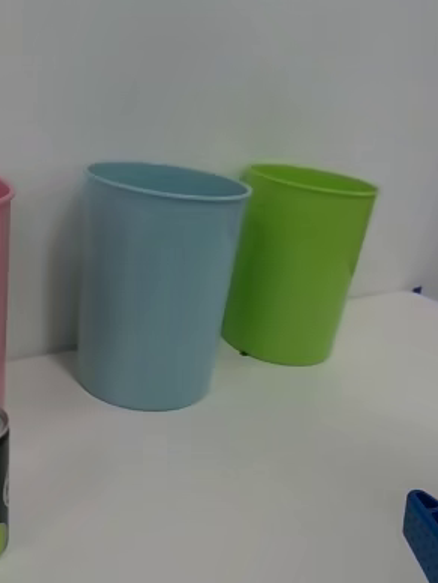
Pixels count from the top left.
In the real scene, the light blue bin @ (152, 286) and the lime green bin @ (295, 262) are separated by 22.2 centimetres, point to point.
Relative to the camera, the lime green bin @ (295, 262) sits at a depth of 70.6 centimetres.
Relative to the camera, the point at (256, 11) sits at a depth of 69.8 centimetres.
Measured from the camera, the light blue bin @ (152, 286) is 54.5 centimetres away.
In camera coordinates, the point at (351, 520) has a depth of 47.4 centimetres.
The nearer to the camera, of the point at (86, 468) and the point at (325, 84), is the point at (86, 468).
